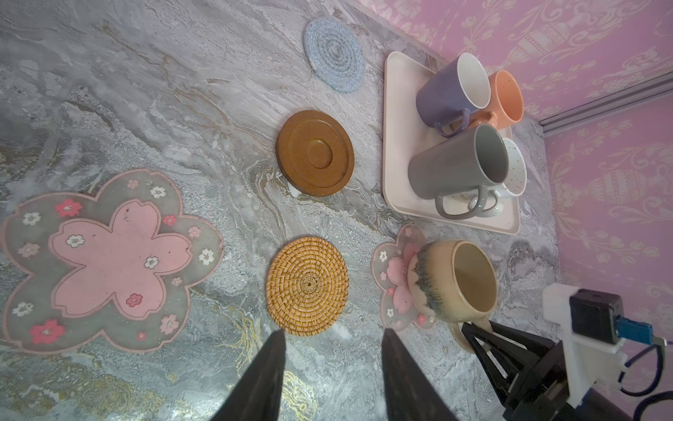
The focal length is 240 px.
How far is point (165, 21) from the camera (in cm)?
25.9
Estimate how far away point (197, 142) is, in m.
0.256
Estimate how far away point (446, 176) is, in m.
0.341
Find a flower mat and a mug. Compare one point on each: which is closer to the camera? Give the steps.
Flower mat: at (391, 277), depth ≈ 35.0 cm
Mug: at (455, 281), depth ≈ 27.8 cm
Compare the depths: 27.8 < 35.0
Answer: mug
